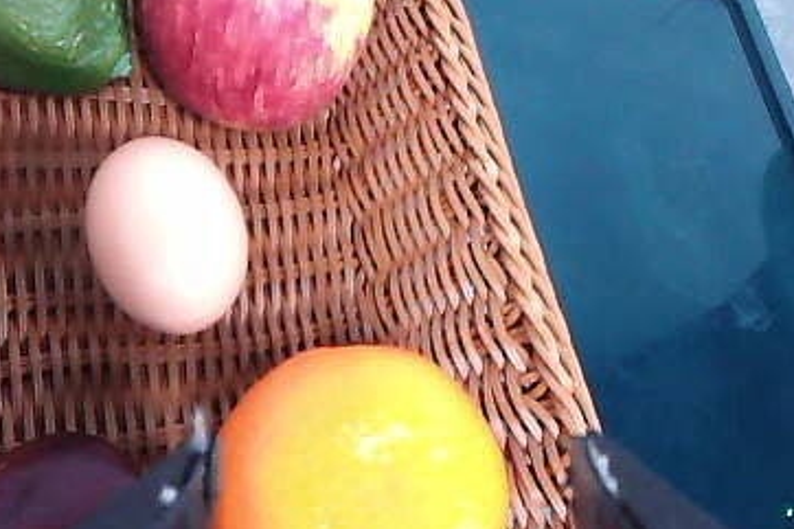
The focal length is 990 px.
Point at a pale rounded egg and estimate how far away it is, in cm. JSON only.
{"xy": [165, 220], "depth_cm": 26.8}
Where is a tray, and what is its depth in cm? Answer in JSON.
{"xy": [744, 363], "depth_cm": 37.6}
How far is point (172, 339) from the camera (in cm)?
29.5
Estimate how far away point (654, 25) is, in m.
0.442
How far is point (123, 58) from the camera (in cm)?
30.0
